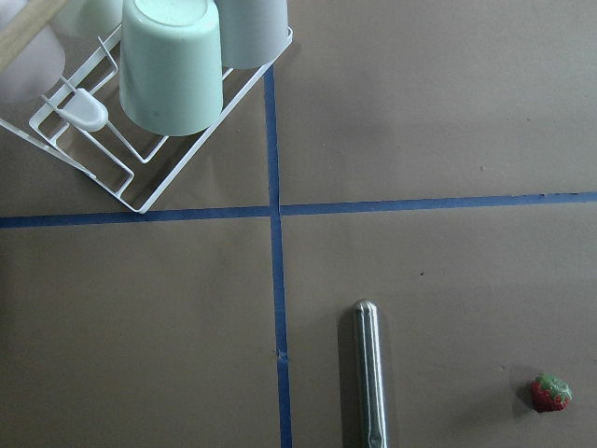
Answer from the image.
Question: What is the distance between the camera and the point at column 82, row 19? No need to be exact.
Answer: 32 centimetres

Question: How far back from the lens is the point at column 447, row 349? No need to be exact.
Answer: 41 centimetres

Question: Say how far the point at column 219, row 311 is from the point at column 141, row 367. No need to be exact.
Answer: 8 centimetres

